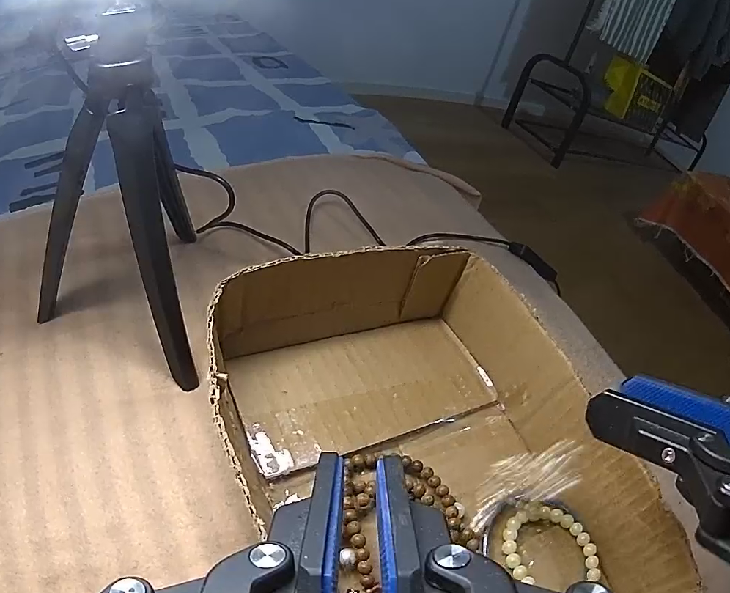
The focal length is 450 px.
Input: From the camera's point of view, which is nearer: the black tripod at x=141, y=184 or the open cardboard box at x=327, y=273? Tell me briefly.
Output: The black tripod is the nearer one.
Input: Tell me the distance from the viewpoint to the point at x=211, y=532. Tell me briefly.
Output: Roughly 18.3 centimetres.
Input: How far off is the point at x=566, y=86 from whoever took this picture? Tell me briefly.
Output: Looks like 181.8 centimetres.
Input: What's the range from the camera to the point at x=658, y=139? Tell me briefly.
Output: Maybe 242.8 centimetres.
Input: Which one is closer up, the point at x=640, y=182 or the point at x=81, y=291? Tell me briefly.
Output: The point at x=81, y=291, I think.
Input: please estimate depth for the point at x=57, y=591
Tell me briefly.
Output: Estimated at 13.8 centimetres.
Input: Need depth of the point at x=284, y=490 from the camera. Tell me briefly.
Output: Around 20.2 centimetres.
Input: Determine the distance from the open cardboard box at x=327, y=273 to the black tripod at x=141, y=184. Tell me briefly.
Output: Roughly 11.0 centimetres.
